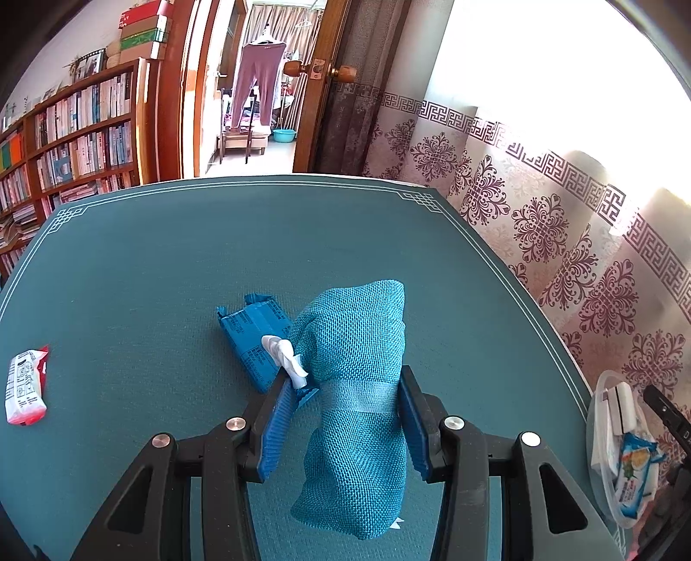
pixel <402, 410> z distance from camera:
9.0 cm
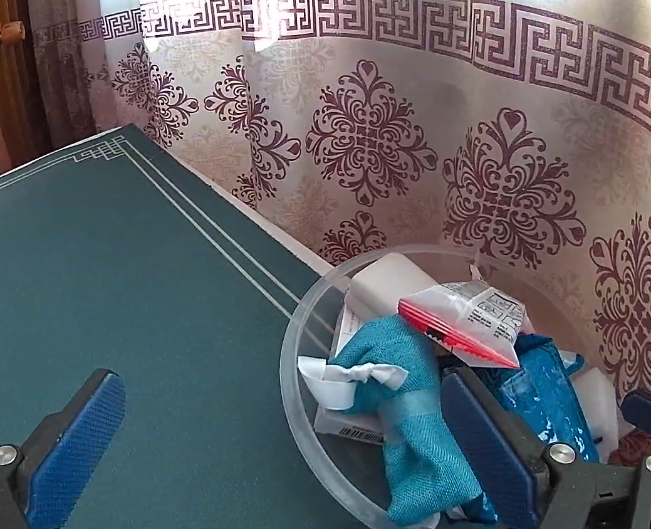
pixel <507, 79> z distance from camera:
20.1 cm
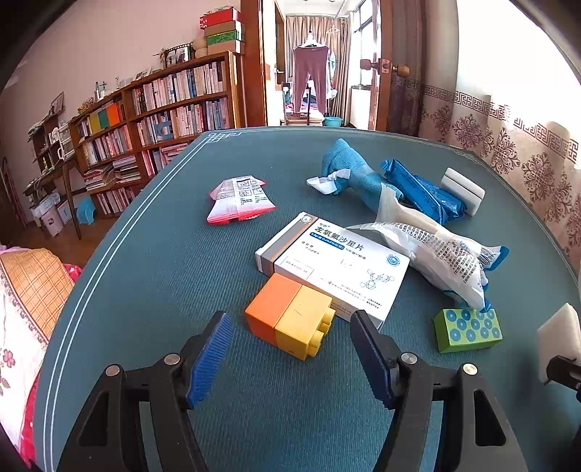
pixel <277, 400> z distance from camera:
10.8 cm
